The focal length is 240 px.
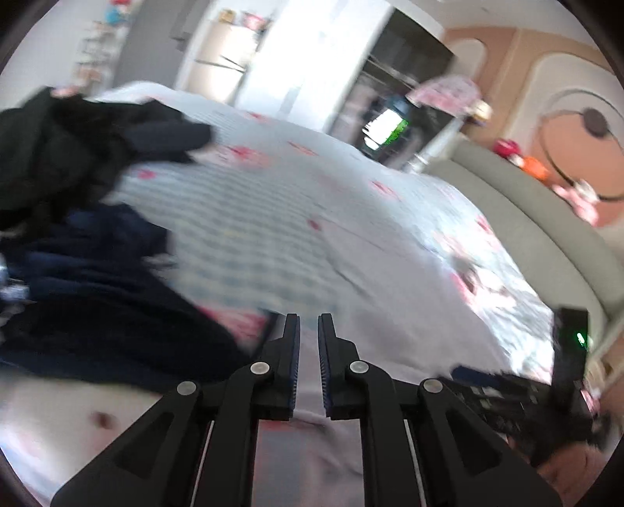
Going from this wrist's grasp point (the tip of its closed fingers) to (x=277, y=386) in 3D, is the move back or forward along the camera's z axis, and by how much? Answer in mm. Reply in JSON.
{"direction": "back", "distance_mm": 62}

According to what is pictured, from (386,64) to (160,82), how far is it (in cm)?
209.4

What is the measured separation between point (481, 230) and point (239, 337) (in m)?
1.043

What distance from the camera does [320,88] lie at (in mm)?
1538

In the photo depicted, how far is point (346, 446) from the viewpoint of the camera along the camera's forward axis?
145 millimetres

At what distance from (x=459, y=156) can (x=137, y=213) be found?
166.9cm

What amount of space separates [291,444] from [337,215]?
1.464 feet

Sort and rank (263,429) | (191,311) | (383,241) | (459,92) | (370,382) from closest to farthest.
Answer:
(370,382) < (263,429) < (191,311) < (383,241) < (459,92)

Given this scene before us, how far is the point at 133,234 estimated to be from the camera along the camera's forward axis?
0.193 metres

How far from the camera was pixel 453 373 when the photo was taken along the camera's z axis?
0.642 ft

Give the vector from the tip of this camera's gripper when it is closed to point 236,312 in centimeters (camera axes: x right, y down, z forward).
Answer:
(-6.2, 1.3, 7.6)

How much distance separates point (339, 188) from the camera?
0.662 meters

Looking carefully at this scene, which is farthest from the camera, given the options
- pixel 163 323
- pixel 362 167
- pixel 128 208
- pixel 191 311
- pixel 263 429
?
pixel 362 167

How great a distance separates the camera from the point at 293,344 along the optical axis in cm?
9.2

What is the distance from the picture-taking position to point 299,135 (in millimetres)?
1006

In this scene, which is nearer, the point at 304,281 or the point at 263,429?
the point at 263,429

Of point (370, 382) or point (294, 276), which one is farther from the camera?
point (294, 276)

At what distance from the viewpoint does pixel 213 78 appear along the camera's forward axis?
1.400m

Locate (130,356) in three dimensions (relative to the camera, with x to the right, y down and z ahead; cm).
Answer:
(-10.9, 6.0, 11.0)

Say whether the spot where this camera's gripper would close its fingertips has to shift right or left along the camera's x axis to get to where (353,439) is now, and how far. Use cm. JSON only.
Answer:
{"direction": "right", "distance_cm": 3.8}

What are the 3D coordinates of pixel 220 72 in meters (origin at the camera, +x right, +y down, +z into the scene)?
(-0.664, -1.454, 1.375)

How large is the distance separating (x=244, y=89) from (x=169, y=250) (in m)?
1.830

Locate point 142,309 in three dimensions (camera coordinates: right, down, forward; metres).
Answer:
(-0.120, 0.037, 0.144)

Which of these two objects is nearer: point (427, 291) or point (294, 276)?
point (294, 276)

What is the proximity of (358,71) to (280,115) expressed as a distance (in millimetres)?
770

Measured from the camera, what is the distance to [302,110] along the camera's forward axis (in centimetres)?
164.4

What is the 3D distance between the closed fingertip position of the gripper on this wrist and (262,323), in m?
0.090
